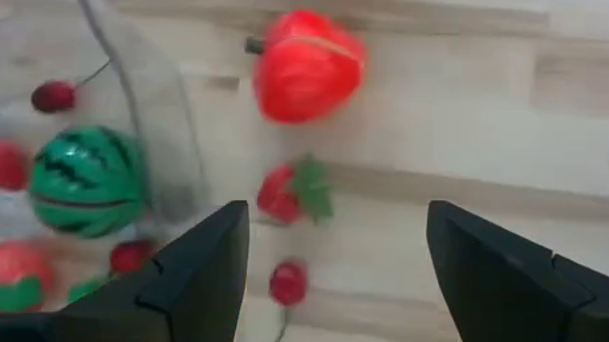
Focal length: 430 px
0.085 meters wide hole, the strawberry seen at (293,188) pass or not
Yes or no?

yes

Work out how far the strawberry seen at (293,188) is from the camera's viewpoint. [m]

around 0.238 meters

What is the distance between the strawberry seen at (293,188) and the small red cherry seen at (52,98), measured point to point (m)?

around 0.163 meters

Compute the depth of the small red cherry seen at (52,98) in camera coordinates. [m]

around 0.267 meters

